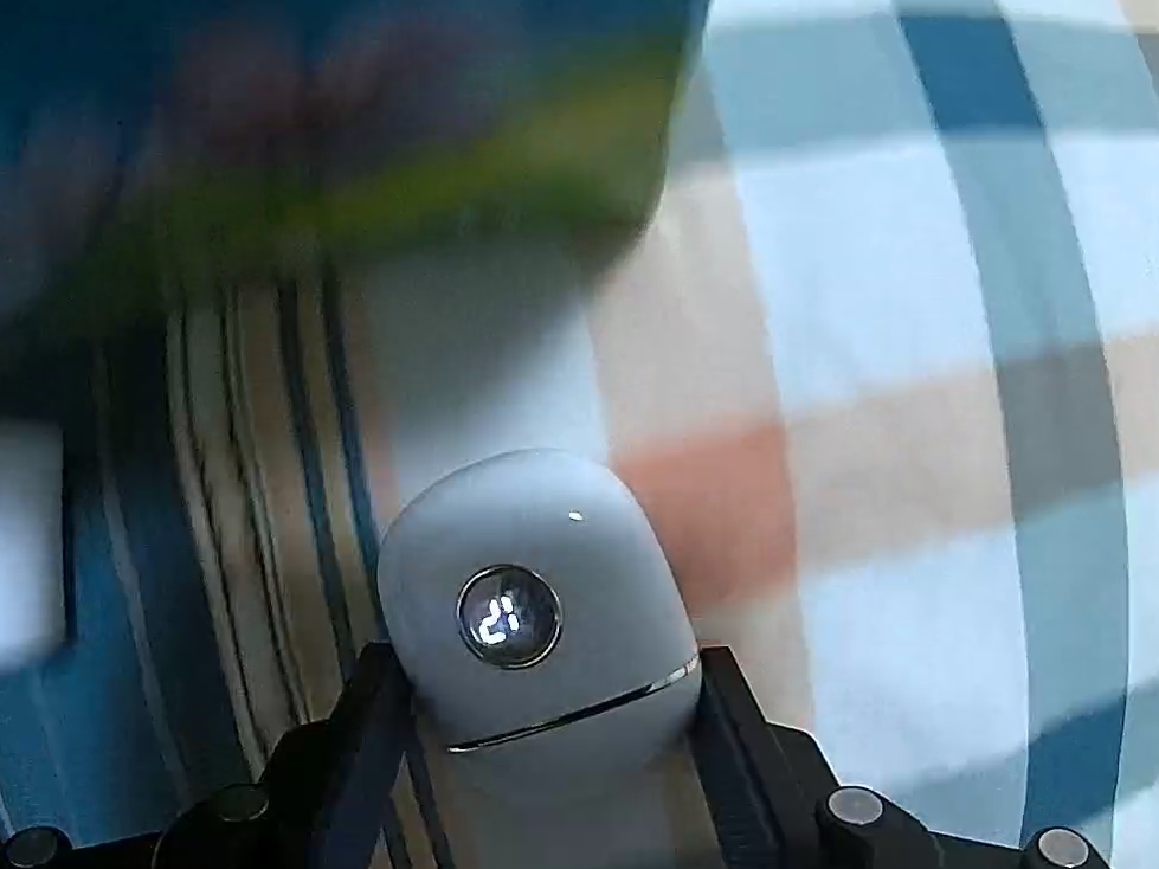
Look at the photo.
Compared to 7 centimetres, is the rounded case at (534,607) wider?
no

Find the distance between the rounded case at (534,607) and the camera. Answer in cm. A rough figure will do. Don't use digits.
ten centimetres

